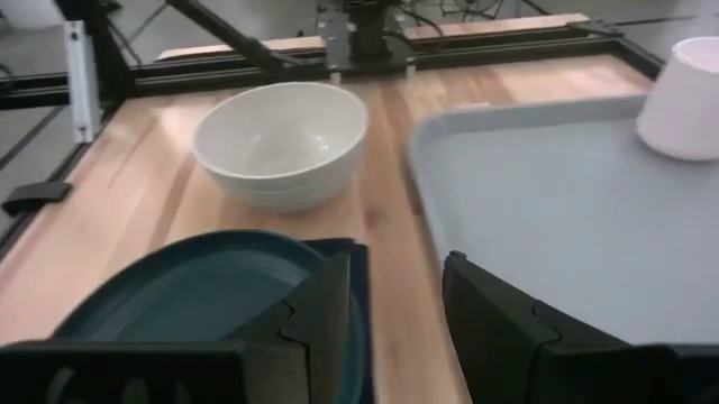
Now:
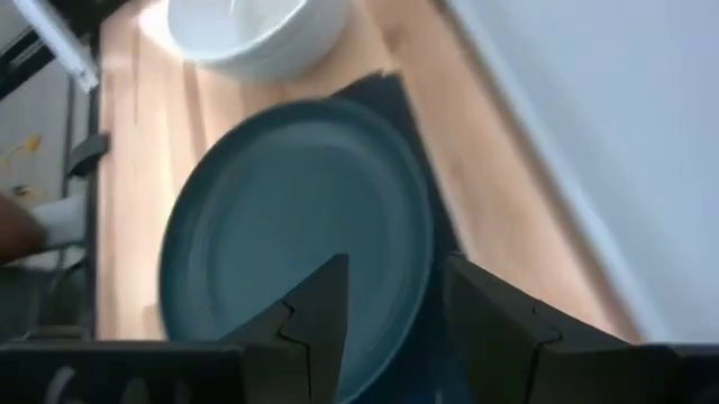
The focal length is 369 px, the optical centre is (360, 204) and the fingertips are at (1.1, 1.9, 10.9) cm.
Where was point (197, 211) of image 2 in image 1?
[128, 295]
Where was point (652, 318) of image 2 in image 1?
out of view
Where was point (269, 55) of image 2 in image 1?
[265, 191]
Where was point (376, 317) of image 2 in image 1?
out of view
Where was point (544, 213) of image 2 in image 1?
out of view
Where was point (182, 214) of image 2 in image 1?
[110, 294]
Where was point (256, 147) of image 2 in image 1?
[215, 259]
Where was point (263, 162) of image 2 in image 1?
[217, 275]
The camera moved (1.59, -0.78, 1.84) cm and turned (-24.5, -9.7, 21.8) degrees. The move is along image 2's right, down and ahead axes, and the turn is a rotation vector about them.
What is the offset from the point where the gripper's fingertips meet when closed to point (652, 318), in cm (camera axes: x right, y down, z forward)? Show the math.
Match in image 1: out of view, so can't triangulate
Depth ≈ 16.1 cm
Right of the camera ≈ 12.9 cm
Down from the camera ≈ 5.0 cm
Offset = (right, down, depth) - fingertips = (12.9, 5.0, 16.1) - (1.1, 1.9, 10.9) = (11.8, 3.1, 5.2) cm
Between the fingers? no
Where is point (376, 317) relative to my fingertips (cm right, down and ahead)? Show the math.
Match in image 1: out of view, so can't triangulate
Depth ≈ 20.1 cm
Right of the camera = (x - centre x) × depth / focal length = (376 - 360) × 20.1 / 369 = 0.9 cm
Down from the camera = (y - centre y) × depth / focal length = (317 - 204) × 20.1 / 369 = 6.2 cm
Offset = (right, down, depth) - fingertips = (0.9, 6.2, 20.1) - (1.1, 1.9, 10.9) = (-0.2, 4.3, 9.2) cm
Between the fingers? no
